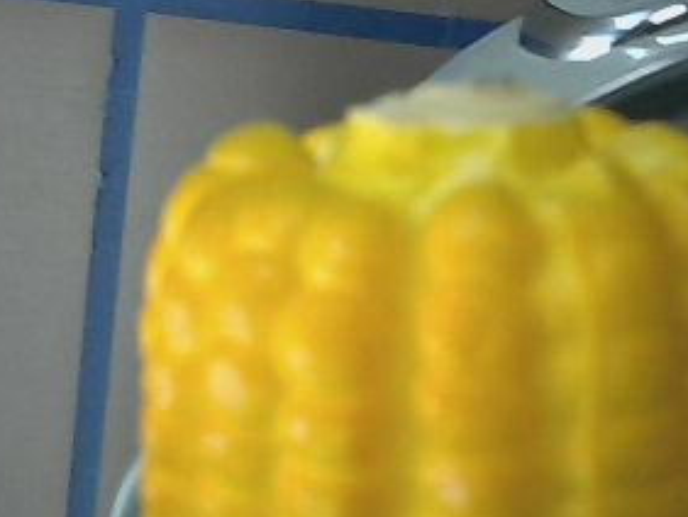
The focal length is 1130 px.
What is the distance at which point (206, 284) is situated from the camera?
0.300 ft

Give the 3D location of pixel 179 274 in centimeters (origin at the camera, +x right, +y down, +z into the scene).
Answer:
(-1.4, 0.1, 9.4)

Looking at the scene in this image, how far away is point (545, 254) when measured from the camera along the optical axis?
85 millimetres

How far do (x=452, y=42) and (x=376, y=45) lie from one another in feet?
0.08

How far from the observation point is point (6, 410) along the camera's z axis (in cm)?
38.4

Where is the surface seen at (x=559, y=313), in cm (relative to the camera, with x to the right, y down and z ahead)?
(1.6, 0.4, 8.4)

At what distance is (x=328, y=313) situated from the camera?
86 mm

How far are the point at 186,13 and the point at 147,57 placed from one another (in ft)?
0.06

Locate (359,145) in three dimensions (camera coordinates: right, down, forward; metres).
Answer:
(0.001, -0.010, 0.097)

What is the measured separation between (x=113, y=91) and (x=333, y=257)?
27.9 cm

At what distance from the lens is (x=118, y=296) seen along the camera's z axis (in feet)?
1.22

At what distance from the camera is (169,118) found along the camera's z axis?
35.4 centimetres

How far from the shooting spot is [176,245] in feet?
0.32

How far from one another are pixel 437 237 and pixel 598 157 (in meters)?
0.02

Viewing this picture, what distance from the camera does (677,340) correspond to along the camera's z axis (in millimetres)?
87

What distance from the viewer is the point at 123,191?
0.36m

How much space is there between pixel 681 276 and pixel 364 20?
26.7 centimetres
